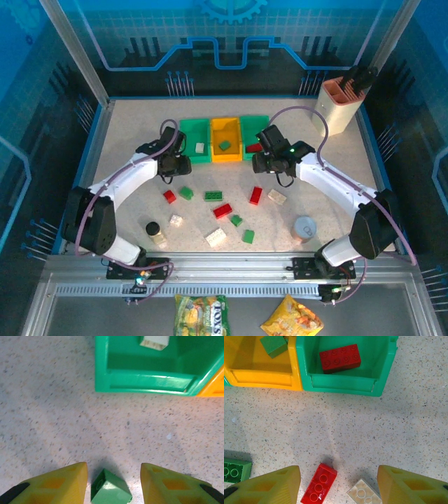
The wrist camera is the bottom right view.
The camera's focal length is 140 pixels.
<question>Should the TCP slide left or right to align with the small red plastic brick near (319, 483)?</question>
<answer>The small red plastic brick near (319, 483)? left.</answer>
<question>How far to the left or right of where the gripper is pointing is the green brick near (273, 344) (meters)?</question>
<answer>0.111 meters to the left or so.</answer>
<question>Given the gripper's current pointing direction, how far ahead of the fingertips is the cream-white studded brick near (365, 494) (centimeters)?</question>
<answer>The cream-white studded brick near (365, 494): 6.7 centimeters.</answer>
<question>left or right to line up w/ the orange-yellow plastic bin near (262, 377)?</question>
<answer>I'd say left.</answer>
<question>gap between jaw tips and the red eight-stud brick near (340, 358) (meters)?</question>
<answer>Estimated at 0.187 meters.</answer>
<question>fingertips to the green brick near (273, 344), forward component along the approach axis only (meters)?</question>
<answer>About 0.199 meters along the axis.</answer>
